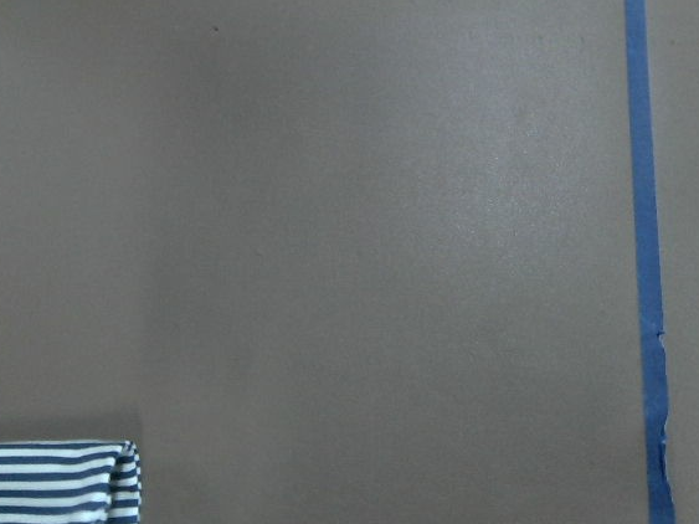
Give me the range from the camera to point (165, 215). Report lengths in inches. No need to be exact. Somewhere near 11 in.
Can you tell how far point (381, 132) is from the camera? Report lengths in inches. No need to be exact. Its depth is about 11 in.
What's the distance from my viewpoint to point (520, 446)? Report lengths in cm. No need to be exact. About 24 cm.
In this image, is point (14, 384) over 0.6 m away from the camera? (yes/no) no
